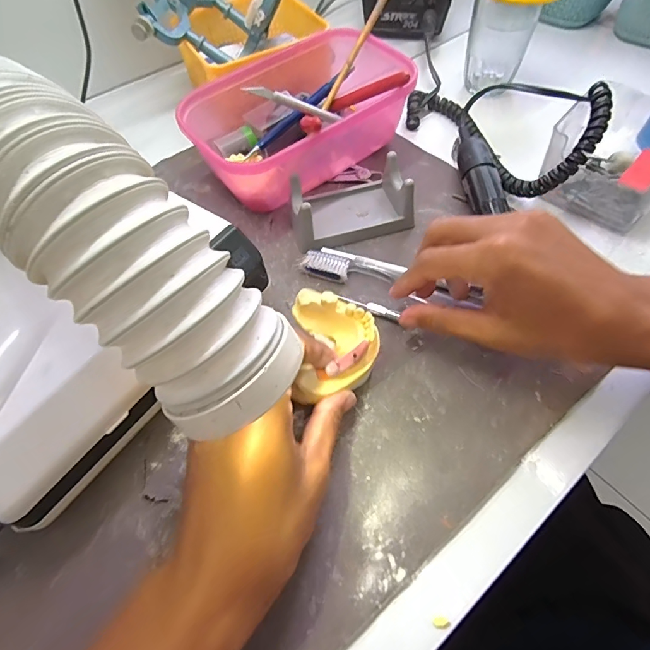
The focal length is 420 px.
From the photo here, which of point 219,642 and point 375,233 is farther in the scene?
point 375,233

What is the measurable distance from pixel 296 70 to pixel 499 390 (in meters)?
0.36

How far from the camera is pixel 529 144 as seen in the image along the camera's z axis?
0.41 m

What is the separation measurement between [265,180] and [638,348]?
278mm

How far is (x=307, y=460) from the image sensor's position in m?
0.21

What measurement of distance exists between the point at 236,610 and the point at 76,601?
103 millimetres

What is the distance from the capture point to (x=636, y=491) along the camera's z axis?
3.064 ft

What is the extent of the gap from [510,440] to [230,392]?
181 mm

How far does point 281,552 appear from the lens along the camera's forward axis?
186 mm

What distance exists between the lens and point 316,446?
0.22 m

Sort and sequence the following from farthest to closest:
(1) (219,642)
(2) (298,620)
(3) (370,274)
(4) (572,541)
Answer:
(4) (572,541) > (3) (370,274) > (2) (298,620) > (1) (219,642)

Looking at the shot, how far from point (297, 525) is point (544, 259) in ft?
0.58

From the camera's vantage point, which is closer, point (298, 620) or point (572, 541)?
point (298, 620)

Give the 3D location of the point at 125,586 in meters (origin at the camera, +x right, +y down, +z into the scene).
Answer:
(-0.102, 0.134, 0.216)

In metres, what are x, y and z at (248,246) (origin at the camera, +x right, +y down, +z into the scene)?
(-0.049, -0.050, 0.267)

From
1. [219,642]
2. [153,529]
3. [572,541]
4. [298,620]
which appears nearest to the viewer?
[219,642]

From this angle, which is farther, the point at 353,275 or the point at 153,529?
the point at 353,275

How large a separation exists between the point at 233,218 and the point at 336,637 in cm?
30.3

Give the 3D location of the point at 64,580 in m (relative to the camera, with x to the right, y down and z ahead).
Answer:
(-0.137, 0.134, 0.221)

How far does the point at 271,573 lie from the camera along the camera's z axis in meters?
0.18

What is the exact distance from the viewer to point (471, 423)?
0.26 metres

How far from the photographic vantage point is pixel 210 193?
382 mm

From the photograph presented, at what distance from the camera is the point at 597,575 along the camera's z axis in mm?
446
